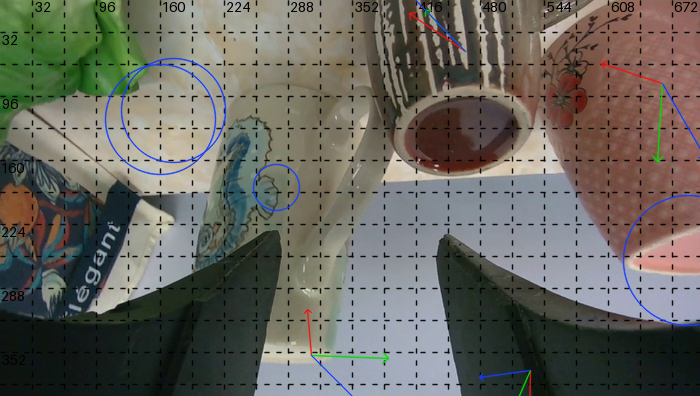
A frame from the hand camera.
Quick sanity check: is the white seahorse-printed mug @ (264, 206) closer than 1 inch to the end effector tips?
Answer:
no
